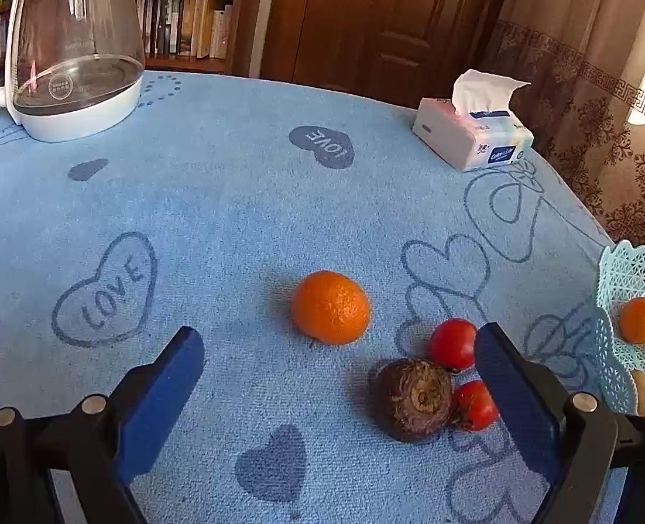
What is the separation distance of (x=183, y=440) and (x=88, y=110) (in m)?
0.283

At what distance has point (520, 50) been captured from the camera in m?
0.794

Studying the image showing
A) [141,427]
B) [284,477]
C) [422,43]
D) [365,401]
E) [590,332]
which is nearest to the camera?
[141,427]

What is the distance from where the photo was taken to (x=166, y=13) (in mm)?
915

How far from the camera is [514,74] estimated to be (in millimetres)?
834

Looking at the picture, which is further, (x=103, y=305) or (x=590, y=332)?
(x=590, y=332)

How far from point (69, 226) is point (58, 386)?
0.112 metres

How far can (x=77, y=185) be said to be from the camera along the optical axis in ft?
0.726

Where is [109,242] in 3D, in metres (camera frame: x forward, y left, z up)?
(0.197, 0.133, 0.009)

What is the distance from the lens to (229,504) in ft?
0.401

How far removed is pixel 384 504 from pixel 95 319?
0.168 meters

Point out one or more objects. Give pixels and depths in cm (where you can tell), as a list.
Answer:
- tissue box [471,134]: 32.4 cm
- dark brown round fruit [415,398]: 15.3 cm
- glass kettle [73,35]

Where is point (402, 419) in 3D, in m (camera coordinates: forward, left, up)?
(0.146, -0.034, -0.070)

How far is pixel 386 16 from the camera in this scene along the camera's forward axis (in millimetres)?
1045

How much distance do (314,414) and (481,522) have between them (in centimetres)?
10.0

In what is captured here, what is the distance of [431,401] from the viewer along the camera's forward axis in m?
0.153

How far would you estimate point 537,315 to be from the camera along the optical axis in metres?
0.227

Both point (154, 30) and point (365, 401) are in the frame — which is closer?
point (365, 401)
